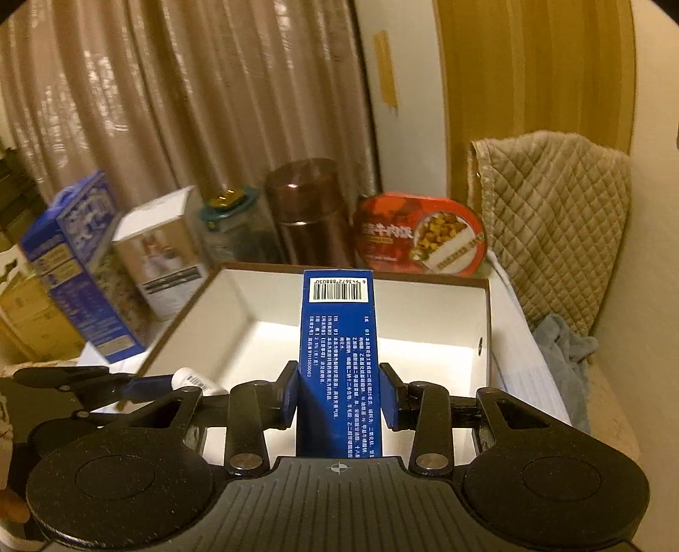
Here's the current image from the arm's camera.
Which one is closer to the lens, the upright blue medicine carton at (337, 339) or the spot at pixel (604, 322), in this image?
The upright blue medicine carton at (337, 339).
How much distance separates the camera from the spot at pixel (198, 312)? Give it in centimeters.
37.8 cm.
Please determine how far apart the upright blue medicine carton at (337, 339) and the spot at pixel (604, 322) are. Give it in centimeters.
91.6 cm.
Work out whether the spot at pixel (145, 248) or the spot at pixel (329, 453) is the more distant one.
The spot at pixel (145, 248).
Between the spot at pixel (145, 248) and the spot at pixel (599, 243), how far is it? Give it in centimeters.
87.4 cm.
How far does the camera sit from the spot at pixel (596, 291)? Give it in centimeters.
58.5 cm.
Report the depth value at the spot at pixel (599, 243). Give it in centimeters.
51.3 cm.
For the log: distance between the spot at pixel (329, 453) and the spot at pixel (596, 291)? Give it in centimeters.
79.3 cm.
